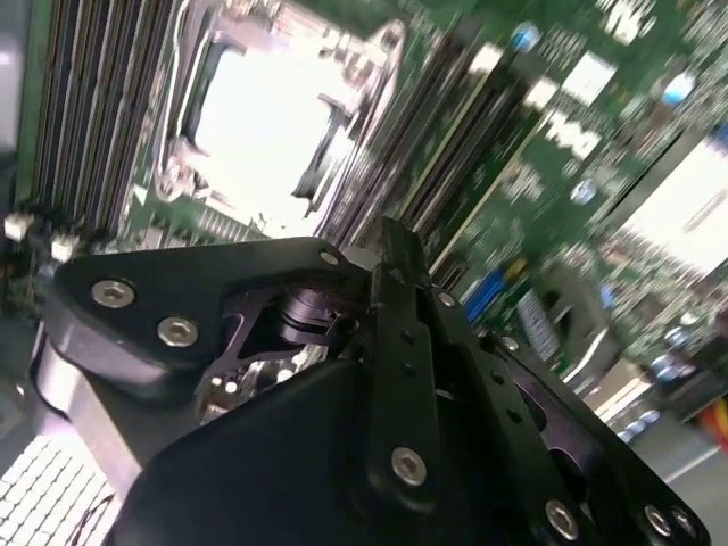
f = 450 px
Looking at this photo, what's the depth of pixel (72,308) (millimeters)? 65mm
For pixel (185,299) and pixel (371,200), whose distance to the camera is larger? Pixel (371,200)
Pixel (468,381) and pixel (604,126): how much farther off is the second one (millimeters)? 69mm
How far off is pixel (29,59) from whoever took this picture (millimeters)? 167mm
